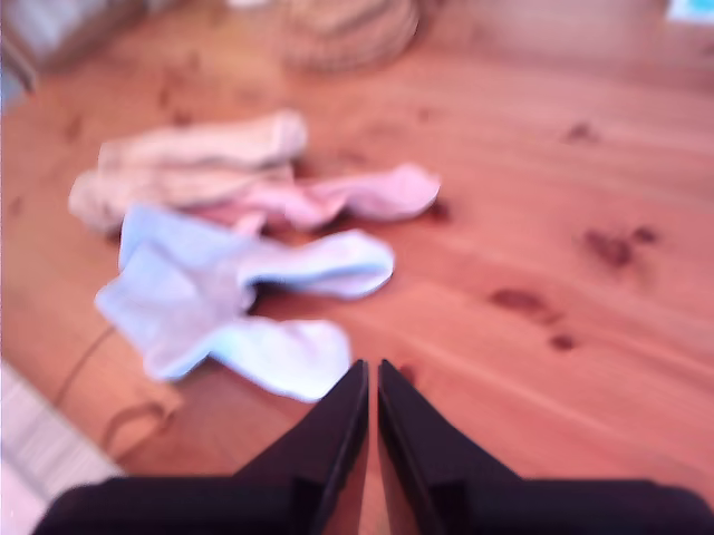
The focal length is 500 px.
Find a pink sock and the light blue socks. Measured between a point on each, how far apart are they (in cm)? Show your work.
Pink sock: pixel (358, 195), depth ≈ 41.5 cm
Light blue socks: pixel (223, 290), depth ≈ 40.6 cm
Difference in the image plane ≈ 13.3 cm
Depth difference = 41.5 - 40.6 = 0.9 cm
Distance = sqrt(difference in the image plane^2 + depth difference^2) = sqrt(13.3^2 + 0.9^2) = 13.3 cm
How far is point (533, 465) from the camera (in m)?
0.283
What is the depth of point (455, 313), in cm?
35.5
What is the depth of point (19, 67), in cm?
78.2
